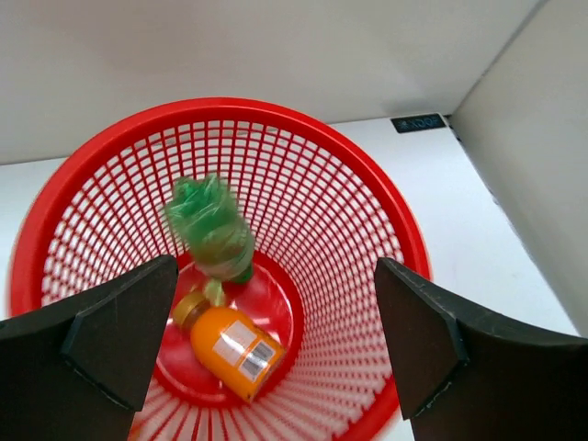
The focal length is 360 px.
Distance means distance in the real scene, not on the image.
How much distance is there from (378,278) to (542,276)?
53.7cm

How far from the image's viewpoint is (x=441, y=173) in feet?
1.93

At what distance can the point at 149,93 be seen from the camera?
1.468 feet

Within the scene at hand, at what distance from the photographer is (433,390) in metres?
0.09

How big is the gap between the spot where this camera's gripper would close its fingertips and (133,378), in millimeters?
65

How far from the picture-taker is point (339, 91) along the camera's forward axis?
53.9 centimetres

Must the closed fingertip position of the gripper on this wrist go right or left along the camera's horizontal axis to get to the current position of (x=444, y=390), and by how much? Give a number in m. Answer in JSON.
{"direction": "right", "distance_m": 0.042}

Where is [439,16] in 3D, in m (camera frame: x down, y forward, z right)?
(-0.273, 0.470, 0.201)

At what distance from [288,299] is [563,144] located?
0.44 m

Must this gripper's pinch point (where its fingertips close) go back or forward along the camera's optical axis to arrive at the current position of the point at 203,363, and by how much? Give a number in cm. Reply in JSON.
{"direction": "forward", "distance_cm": 20.2}

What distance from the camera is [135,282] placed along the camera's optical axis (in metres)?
0.11

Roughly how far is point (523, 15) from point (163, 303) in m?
0.62

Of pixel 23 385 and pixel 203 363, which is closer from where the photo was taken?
pixel 23 385

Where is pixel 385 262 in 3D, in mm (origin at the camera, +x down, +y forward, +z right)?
(15, 137, 37)

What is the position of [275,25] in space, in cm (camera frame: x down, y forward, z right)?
(-23.1, 41.7, -1.4)

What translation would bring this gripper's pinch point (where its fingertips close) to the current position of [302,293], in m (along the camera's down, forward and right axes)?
(0.062, 0.262, 0.023)

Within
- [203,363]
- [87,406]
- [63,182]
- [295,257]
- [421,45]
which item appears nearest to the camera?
[87,406]

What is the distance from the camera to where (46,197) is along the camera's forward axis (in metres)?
0.22

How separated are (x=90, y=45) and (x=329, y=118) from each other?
348 millimetres

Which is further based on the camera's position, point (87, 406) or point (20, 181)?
point (20, 181)

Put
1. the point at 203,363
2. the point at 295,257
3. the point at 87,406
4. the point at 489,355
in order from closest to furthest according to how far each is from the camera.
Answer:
the point at 489,355
the point at 87,406
the point at 203,363
the point at 295,257

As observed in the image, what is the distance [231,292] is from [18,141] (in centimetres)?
33.3

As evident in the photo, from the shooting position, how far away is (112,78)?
416 millimetres

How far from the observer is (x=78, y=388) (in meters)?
0.08

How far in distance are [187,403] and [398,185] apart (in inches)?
16.20

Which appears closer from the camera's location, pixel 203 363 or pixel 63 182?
pixel 63 182

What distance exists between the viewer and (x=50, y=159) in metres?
0.48
